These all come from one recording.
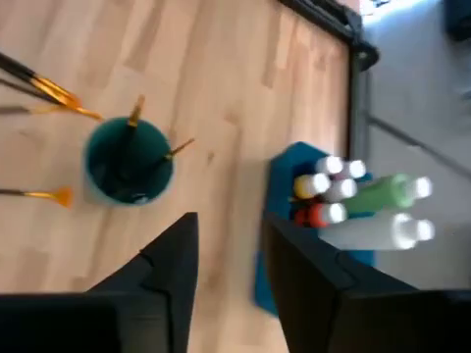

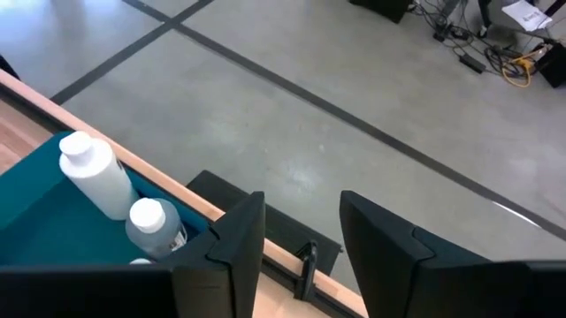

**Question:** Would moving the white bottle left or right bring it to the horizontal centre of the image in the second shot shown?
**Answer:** Right.

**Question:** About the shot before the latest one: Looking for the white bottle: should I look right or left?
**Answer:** Right.

